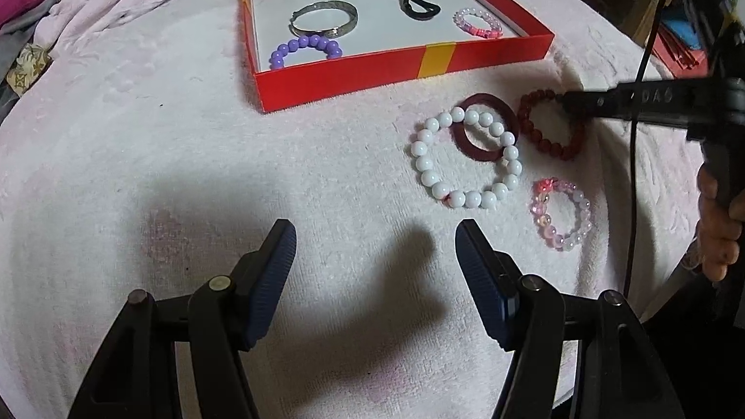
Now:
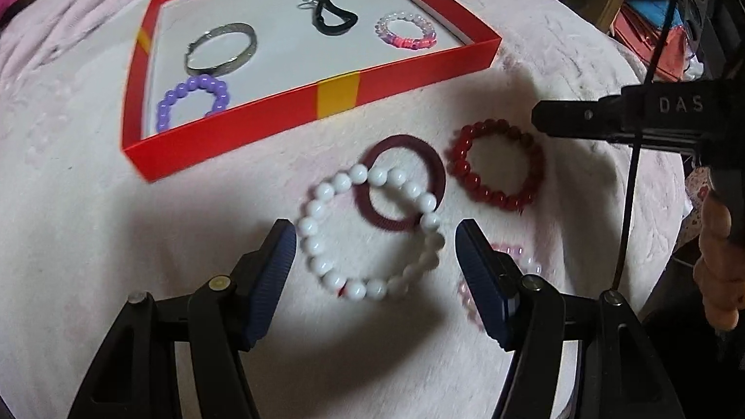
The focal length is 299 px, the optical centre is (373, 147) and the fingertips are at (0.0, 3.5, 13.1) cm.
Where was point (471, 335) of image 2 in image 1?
[541, 247]
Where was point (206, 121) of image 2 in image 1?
[328, 63]
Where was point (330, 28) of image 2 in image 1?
[418, 14]
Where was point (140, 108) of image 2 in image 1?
[255, 54]
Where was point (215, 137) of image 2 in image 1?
[338, 78]
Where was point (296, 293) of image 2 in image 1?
[408, 201]
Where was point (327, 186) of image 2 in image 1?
[435, 120]
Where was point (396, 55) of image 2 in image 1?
[475, 39]
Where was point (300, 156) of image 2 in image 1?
[406, 102]
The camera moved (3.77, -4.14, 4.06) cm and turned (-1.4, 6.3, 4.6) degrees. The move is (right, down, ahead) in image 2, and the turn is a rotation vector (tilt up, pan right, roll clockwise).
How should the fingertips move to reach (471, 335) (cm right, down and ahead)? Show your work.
Same point in image 1: (541, 247)
Lens distortion: too large to triangulate
Depth: about 11.2 cm
Right of the camera: about 4.5 cm
Down from the camera: about 8.6 cm
Offset = (right, down, depth) - fingertips = (4.5, 8.6, 11.2) - (0.0, 3.5, 13.1) = (4.5, 5.1, -1.9) cm
Between the fingers? no
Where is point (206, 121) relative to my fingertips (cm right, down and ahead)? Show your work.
Same point in image 1: (328, 63)
Lens distortion: too large to triangulate
Depth: about 13.1 cm
Right of the camera: about -8.3 cm
Down from the camera: about -1.3 cm
Offset = (right, down, depth) - fingertips = (-8.3, -1.3, 13.1) - (0.0, 3.5, 13.1) = (-8.3, -4.8, 0.0) cm
Between the fingers? no
